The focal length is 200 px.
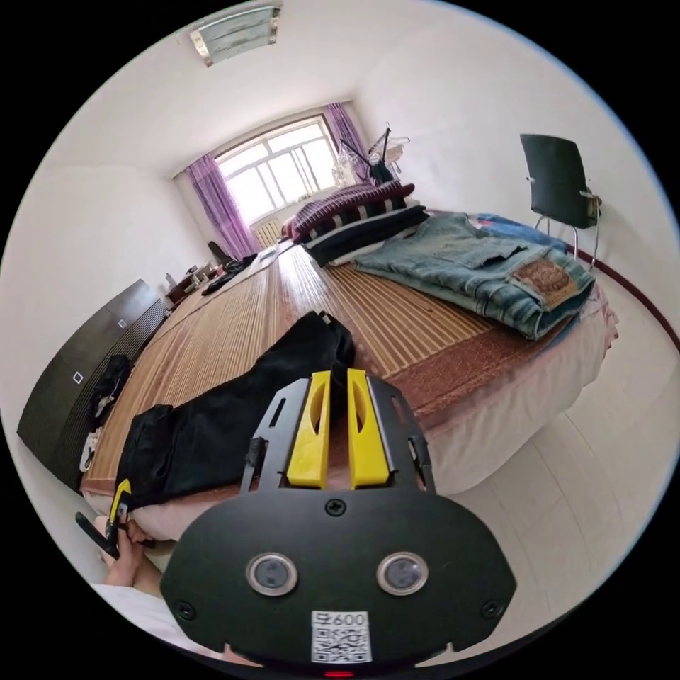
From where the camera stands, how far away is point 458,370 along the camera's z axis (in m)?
0.24

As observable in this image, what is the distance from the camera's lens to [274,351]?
0.39m

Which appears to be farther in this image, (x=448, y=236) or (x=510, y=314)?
(x=448, y=236)

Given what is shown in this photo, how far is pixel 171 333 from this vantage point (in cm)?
118.8

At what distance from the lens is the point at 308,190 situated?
3986 millimetres

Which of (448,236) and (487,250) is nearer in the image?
(487,250)

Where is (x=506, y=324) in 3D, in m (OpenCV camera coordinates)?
(0.251, -0.042, 0.233)

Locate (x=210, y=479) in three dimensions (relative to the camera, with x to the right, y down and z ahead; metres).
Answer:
(-0.230, 0.228, 0.270)

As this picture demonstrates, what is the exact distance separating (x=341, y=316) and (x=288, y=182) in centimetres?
543.1

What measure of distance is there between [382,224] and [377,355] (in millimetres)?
564

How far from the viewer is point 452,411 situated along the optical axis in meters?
0.23

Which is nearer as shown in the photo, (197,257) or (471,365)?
(471,365)

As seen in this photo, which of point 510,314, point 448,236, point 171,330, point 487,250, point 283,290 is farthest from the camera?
point 171,330

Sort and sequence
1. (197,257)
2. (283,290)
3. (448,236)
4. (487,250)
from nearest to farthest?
(487,250) < (448,236) < (283,290) < (197,257)

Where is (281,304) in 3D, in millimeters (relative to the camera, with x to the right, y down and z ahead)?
(-187, -156, 629)

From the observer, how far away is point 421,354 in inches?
11.01

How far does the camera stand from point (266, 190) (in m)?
3.73

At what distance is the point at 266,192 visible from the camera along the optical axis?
377.9 cm

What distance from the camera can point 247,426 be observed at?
328 millimetres

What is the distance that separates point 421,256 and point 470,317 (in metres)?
0.22

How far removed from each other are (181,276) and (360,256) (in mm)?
3885

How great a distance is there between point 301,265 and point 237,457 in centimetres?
80.7

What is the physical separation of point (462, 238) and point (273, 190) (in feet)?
17.50
